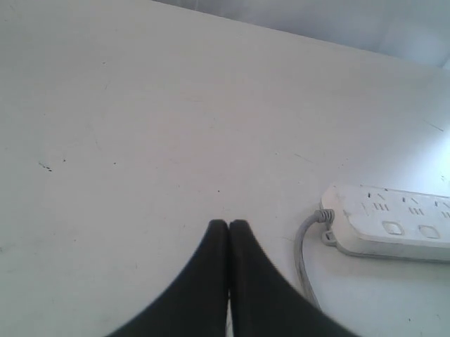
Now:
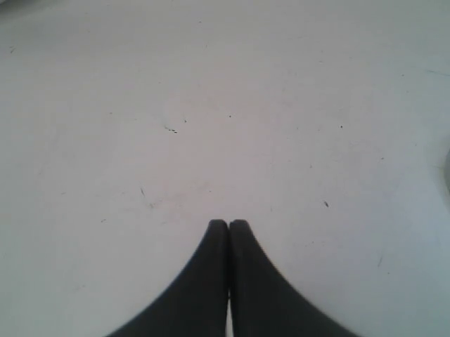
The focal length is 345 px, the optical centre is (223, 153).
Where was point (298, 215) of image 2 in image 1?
[162, 274]
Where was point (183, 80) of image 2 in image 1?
[73, 117]
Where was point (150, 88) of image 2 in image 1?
[32, 119]
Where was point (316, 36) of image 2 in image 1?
[211, 103]
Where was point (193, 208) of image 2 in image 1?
[51, 258]
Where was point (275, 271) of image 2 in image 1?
on the gripper
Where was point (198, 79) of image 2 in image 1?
[89, 120]
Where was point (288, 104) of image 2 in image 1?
[175, 161]
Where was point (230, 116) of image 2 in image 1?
[115, 163]
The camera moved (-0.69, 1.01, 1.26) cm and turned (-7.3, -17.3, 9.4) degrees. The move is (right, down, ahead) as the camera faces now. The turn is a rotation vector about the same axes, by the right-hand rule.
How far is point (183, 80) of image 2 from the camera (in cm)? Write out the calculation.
In image 1: (73, 117)
Lens distortion: small
With the camera's turn undone = (73, 117) rotated by (7.3, 17.3, -9.4) degrees = (177, 92)
Shift in y = 92 − 80 = 12 px
Pixels from centre = 92 − 153 = -61 px
Depth = (focal length × move down − pixels from centre × move ahead) / shift = (345 × 1.01 − (-61) × 1.26) / 12 = (348.45 − (-76.86)) / 12 = 425.31 / 12 = 35.4 cm
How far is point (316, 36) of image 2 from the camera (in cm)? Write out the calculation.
In image 1: (211, 103)
Lens distortion: small
With the camera's turn undone = (211, 103) rotated by (7.3, 17.3, -9.4) degrees = (306, 48)
Shift in y = 48 − 36 = 12 px
Pixels from centre = 48 − 153 = -105 px
Depth = (focal length × move down − pixels from centre × move ahead) / shift = (345 × 1.01 − (-105) × 1.26) / 12 = (348.45 − (-132.3)) / 12 = 480.75 / 12 = 40.1 cm
